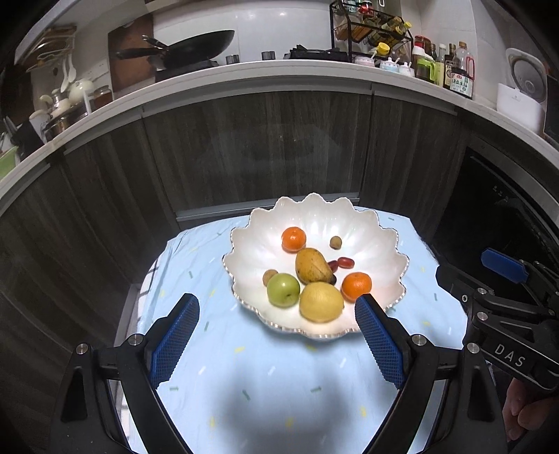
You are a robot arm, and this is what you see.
Question: Estimate how far from the lens point (116, 243) is.
Answer: Depth: 0.649 m.

Question: Is it point (288, 346) or point (230, 129) that's farther from the camera?
Answer: The more distant is point (230, 129).

Question: How far off is point (378, 99) from whoever took this picture?
Answer: I'd estimate 0.423 m.

Question: How far off is point (362, 237) from whoever took this picture?
Answer: The camera is 0.376 m from point (362, 237).

Question: Say how far point (288, 346) is from point (230, 129).
Answer: Straight line: 0.469 m.

Question: Between point (378, 99) and point (394, 117), what's the distance?
Answer: They're about 0.073 m apart.

Question: Where along the depth axis is point (394, 117), counting from the camera?
Answer: Depth: 0.455 m.

Question: What's the distance from my viewpoint to point (190, 397)?
Answer: Estimated at 0.209 m.

